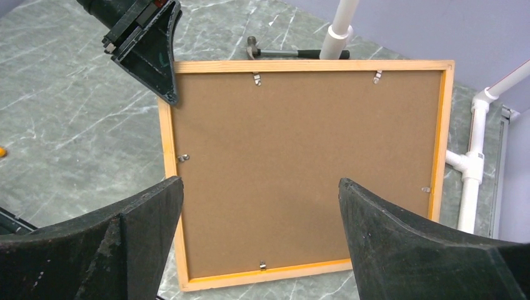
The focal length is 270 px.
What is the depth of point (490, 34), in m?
0.559
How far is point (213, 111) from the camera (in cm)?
35.7
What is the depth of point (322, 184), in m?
0.399
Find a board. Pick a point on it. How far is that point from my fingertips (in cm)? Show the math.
Where the fingertips would meet: pixel (259, 182), depth ≈ 14.9 cm
Board: pixel (300, 157), depth ≈ 38.5 cm
Forward = object depth - fingertip depth = 38.5 - 14.9 = 23.6 cm
Right of the fingertips ≈ 5.0 cm
Down from the fingertips ≈ -0.7 cm
Straight-line distance = √(forward² + right² + down²) = √(23.6² + 5.0² + (-0.7)²) = 24.1 cm
